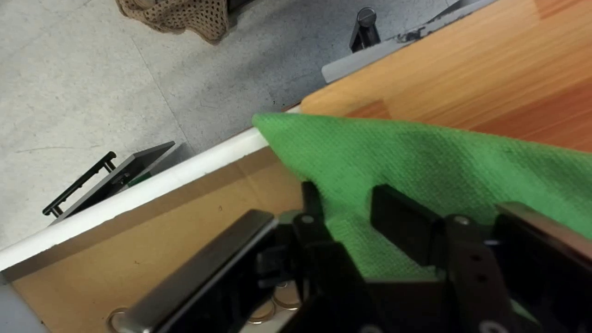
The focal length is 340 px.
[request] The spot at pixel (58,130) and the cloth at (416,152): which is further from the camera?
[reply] The spot at pixel (58,130)
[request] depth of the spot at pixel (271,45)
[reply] 74.0 cm
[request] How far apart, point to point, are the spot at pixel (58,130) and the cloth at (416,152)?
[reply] 97.3 cm
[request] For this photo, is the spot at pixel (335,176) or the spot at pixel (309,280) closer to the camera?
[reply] The spot at pixel (309,280)
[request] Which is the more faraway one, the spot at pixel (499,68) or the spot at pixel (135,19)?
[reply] The spot at pixel (135,19)
